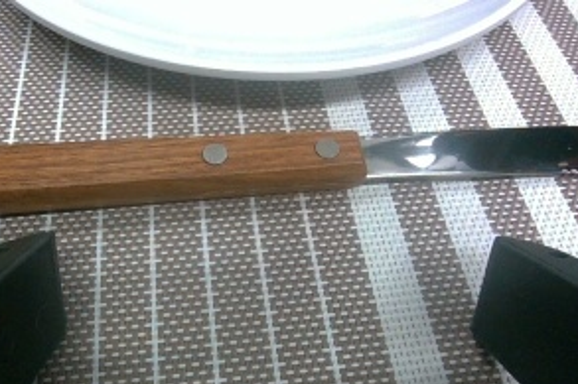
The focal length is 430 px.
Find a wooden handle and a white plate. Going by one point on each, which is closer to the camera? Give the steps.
Wooden handle: at (8, 180), depth ~ 9.8 cm
White plate: at (265, 40), depth ~ 12.6 cm
Comparison: 9.8 < 12.6
Closer to the camera: wooden handle
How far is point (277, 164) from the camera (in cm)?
10.2
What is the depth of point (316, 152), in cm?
10.3
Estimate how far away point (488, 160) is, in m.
0.111
